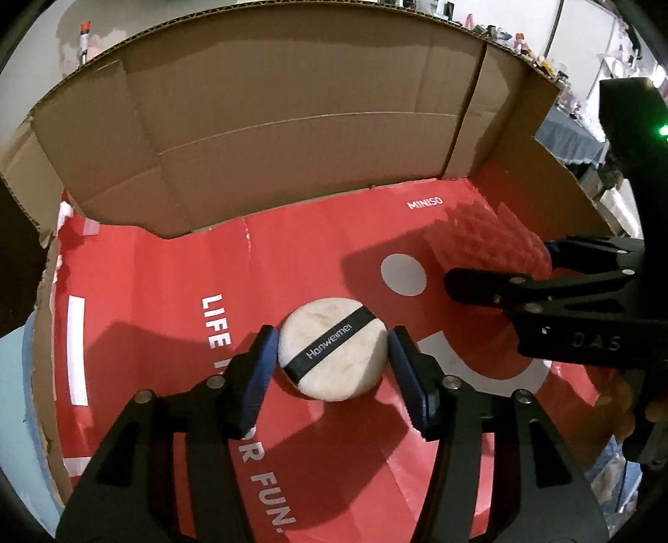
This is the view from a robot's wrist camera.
I'd like the distance from the camera to the surface at (188, 123).
About 10.2 cm
I'd like the distance from the camera to the surface at (460, 263).
About 14.0 cm
I'd like the distance from the camera to the surface at (146, 361).
About 10.5 cm
